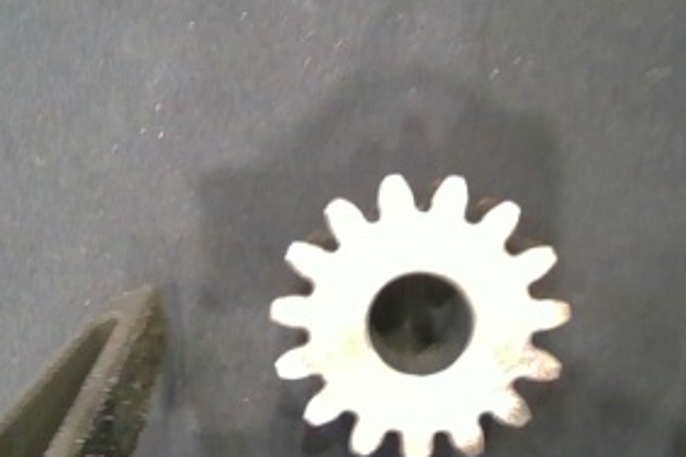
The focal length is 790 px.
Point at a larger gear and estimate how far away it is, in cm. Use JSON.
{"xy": [414, 246], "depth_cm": 10.6}
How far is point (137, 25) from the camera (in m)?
0.127
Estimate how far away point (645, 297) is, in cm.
13.5
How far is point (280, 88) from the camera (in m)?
0.129
